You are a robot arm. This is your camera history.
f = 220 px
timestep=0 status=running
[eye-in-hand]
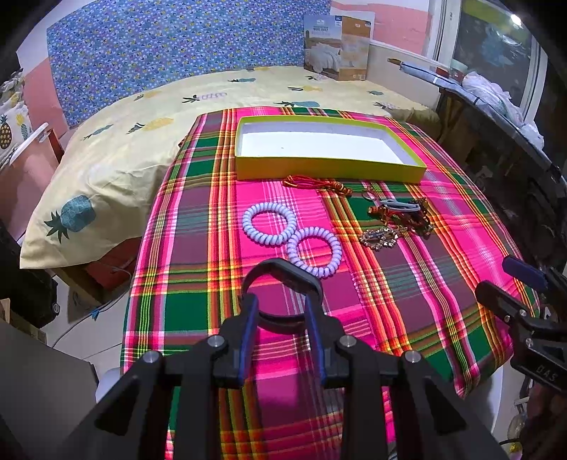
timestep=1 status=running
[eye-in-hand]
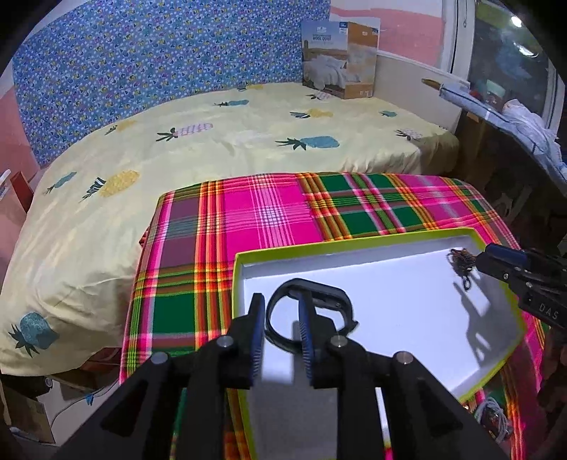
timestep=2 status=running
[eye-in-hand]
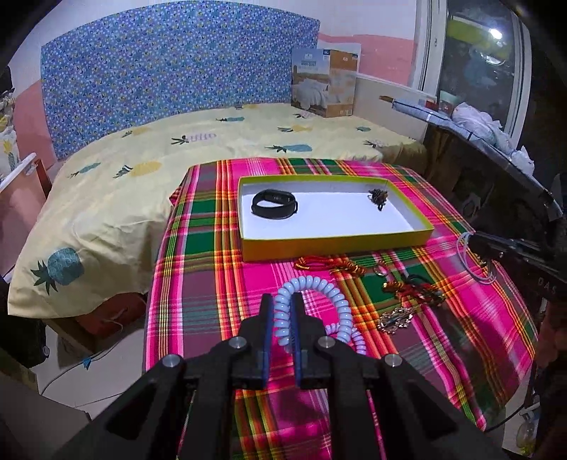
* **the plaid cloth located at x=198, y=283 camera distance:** 21.7 centimeters
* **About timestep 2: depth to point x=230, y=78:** 110.3 centimeters
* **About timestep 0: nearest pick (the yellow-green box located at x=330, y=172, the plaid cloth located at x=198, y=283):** The plaid cloth
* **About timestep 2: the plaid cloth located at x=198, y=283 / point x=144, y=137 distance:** 102.2 centimeters
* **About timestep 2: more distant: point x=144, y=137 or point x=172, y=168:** Point x=144, y=137
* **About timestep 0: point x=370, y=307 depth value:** 16.8 centimeters
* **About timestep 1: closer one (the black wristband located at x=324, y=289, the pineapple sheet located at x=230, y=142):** The black wristband
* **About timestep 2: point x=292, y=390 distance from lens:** 14.9 centimeters
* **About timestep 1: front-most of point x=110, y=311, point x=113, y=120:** Point x=110, y=311
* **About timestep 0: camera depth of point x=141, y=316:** 14.8 centimeters
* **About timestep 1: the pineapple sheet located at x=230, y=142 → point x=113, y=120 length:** 83.0 centimeters
